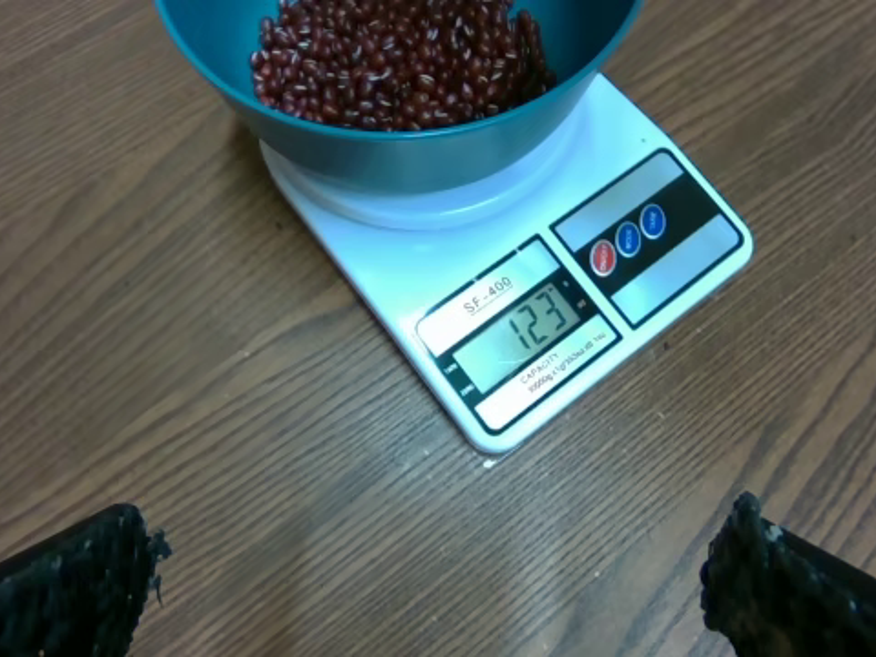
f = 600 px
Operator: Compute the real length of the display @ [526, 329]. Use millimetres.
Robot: Estimated 50 millimetres.
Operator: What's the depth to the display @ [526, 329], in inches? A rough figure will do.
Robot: Maybe 9 inches.
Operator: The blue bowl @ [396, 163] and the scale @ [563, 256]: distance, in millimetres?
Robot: Close to 90 millimetres.
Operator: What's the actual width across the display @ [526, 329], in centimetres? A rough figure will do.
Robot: Roughly 2 centimetres.
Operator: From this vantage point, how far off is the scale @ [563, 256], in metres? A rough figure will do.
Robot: Estimated at 0.25 metres.
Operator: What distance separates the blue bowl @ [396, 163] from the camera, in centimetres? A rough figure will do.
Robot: The blue bowl @ [396, 163] sits about 19 centimetres away.
